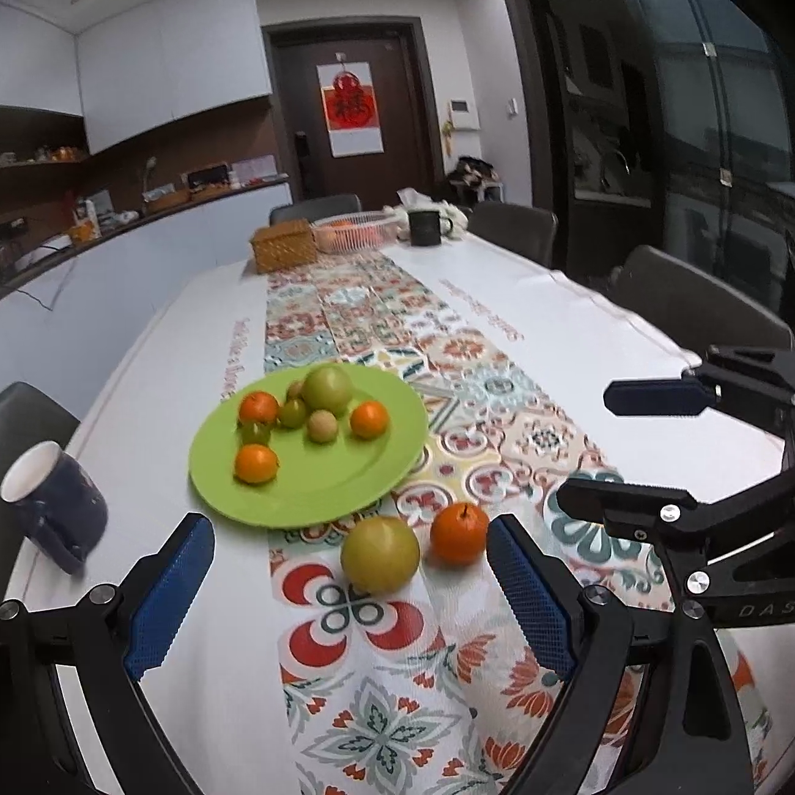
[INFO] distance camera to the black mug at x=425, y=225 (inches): 34.5
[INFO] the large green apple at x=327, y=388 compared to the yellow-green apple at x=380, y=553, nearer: yellow-green apple
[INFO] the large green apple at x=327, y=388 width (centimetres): 4.9
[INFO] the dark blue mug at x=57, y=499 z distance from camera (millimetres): 238
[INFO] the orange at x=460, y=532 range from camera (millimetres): 217
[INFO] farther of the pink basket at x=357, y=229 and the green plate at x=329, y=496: pink basket
